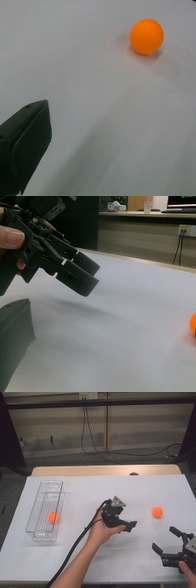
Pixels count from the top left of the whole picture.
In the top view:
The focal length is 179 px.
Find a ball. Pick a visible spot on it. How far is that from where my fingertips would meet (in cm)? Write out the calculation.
Where the fingertips would meet: pixel (123, 109), depth ~ 11.4 cm
Ball: pixel (147, 37), depth ~ 19.8 cm
Ahead = object depth - fingertip depth = 19.8 - 11.4 = 8.4 cm
Right of the fingertips ~ 3.4 cm
Down from the fingertips ~ -7.4 cm
Total distance = sqrt(ahead**2 + right**2 + down**2) = sqrt(8.4**2 + 3.4**2 + (-7.4)**2) = 11.7 cm
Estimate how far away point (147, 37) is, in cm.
19.8
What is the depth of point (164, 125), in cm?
17.0
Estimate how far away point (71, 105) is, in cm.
16.8
